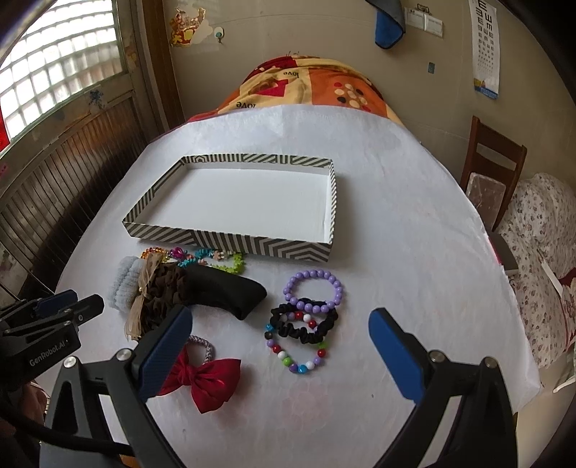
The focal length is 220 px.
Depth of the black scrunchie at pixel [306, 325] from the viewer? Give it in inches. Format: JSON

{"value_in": 9}

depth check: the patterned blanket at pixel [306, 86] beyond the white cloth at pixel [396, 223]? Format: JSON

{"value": true}

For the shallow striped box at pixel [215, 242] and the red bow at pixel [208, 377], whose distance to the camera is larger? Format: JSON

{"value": "shallow striped box"}

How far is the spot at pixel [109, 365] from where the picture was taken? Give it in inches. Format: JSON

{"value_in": 2}

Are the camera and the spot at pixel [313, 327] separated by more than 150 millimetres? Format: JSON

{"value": true}

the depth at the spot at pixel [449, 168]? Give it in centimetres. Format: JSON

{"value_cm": 79}

